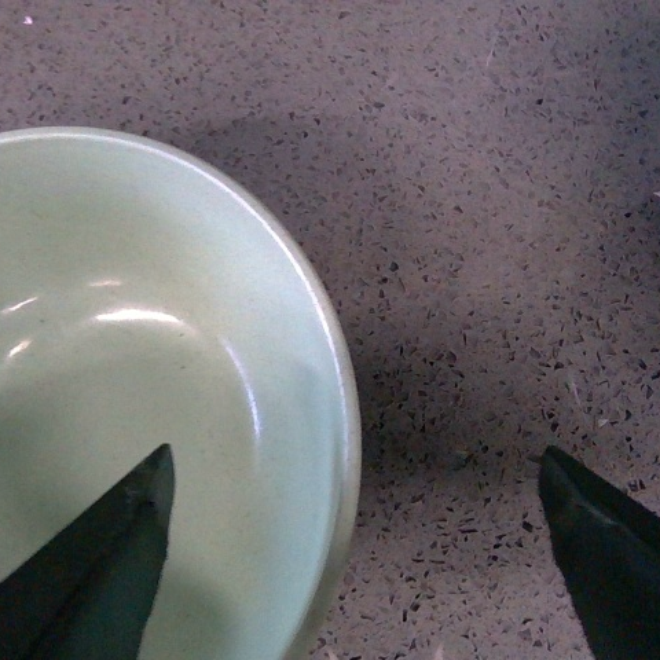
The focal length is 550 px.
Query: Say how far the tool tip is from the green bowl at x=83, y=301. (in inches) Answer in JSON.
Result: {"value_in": 3.4}
